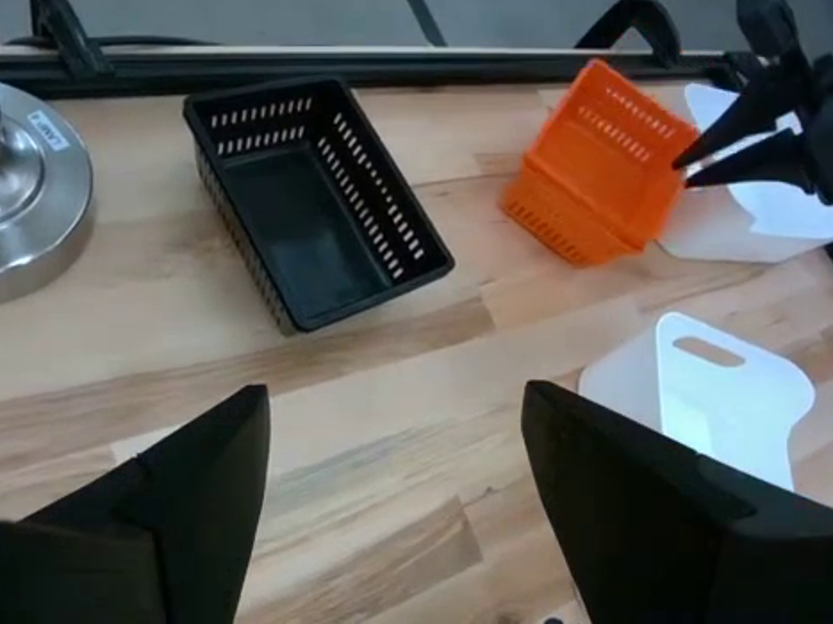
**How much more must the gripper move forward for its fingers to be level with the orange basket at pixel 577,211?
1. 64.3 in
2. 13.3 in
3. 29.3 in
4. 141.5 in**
2. 13.3 in

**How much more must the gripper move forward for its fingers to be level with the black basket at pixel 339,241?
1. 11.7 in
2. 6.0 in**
1. 11.7 in

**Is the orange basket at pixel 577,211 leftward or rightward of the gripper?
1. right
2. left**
1. right

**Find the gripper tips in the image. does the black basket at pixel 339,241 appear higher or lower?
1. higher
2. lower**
1. higher

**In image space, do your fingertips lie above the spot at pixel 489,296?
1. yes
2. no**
2. no

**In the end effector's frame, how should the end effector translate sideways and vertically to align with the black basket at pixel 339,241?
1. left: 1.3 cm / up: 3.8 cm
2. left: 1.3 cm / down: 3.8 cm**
2. left: 1.3 cm / down: 3.8 cm

